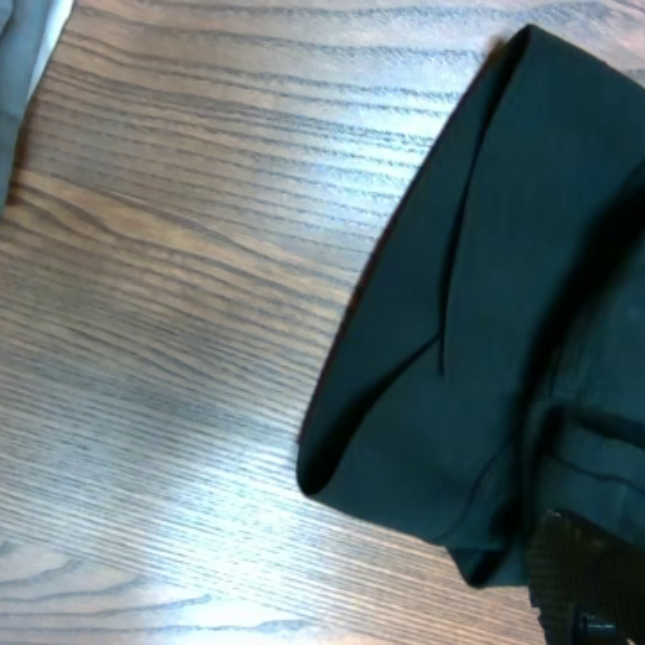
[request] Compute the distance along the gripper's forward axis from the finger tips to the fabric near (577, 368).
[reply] 12.9 centimeters
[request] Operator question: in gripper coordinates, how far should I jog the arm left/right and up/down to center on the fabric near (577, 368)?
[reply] 12.6 centimeters right; 4.5 centimeters down
